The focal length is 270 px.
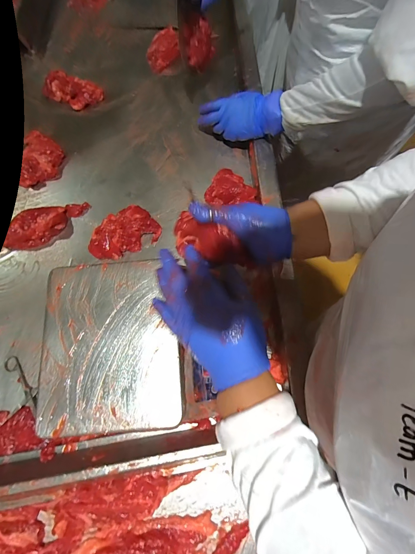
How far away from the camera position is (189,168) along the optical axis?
0.603 metres

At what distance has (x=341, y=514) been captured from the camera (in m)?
0.211

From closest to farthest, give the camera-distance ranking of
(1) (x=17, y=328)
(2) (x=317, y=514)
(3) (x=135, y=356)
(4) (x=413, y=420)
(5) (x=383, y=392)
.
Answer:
(4) (x=413, y=420) < (5) (x=383, y=392) < (2) (x=317, y=514) < (3) (x=135, y=356) < (1) (x=17, y=328)

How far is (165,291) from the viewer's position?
34.2 cm

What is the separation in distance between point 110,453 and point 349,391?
0.351 meters

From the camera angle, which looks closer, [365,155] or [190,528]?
[190,528]

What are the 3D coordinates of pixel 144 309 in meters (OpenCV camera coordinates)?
(-0.087, 0.045, 0.382)

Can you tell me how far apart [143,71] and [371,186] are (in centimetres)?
65.0

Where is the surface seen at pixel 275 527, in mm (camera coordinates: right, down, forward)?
(52, 190, 208)

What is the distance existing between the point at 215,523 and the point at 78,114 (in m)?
0.864

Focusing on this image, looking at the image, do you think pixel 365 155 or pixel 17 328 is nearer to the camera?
pixel 17 328

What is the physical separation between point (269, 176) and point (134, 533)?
0.633m

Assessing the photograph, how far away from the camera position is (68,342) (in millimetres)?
372

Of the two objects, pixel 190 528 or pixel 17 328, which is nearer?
pixel 190 528

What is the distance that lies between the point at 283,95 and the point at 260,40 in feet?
2.637

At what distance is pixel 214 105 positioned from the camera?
1.835 ft

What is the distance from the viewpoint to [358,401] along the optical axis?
21.1cm

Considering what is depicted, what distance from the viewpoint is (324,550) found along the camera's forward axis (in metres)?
0.194

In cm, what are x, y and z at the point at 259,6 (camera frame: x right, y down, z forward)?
(17.6, -91.7, 93.0)

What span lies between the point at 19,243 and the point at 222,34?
0.709 m

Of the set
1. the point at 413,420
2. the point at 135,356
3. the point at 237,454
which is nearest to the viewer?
the point at 413,420

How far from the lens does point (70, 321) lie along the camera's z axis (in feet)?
1.245

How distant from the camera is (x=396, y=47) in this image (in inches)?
12.88
